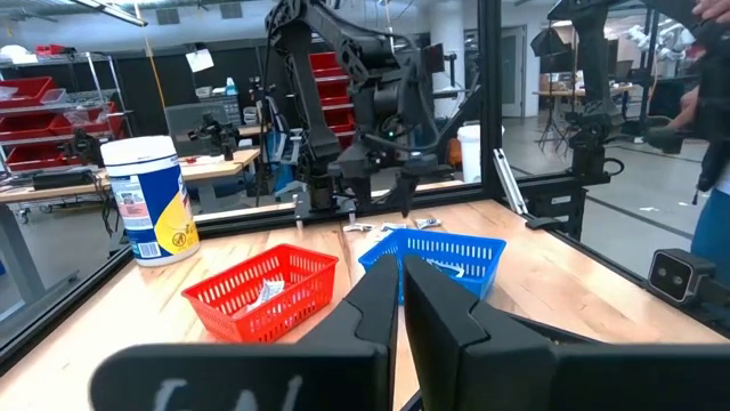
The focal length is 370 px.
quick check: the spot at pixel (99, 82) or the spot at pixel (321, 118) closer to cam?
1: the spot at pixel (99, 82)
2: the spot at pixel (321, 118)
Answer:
2
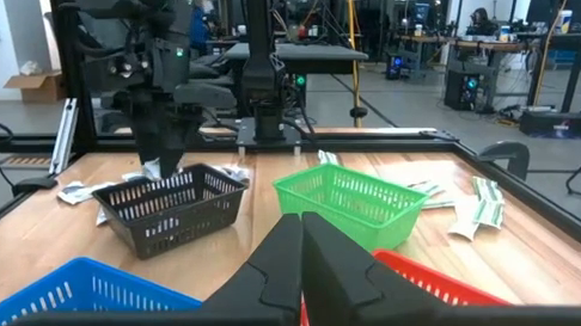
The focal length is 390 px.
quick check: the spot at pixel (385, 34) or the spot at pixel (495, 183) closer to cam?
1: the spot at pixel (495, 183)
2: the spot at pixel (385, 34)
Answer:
1
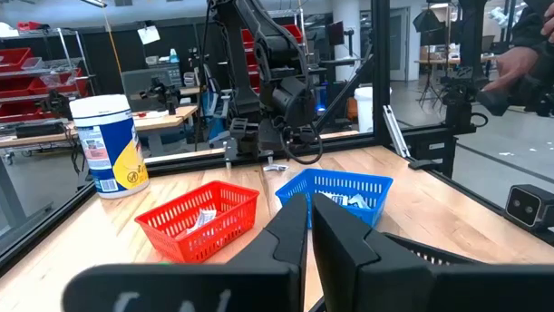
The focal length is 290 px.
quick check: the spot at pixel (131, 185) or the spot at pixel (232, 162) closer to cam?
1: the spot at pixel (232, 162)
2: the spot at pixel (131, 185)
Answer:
2
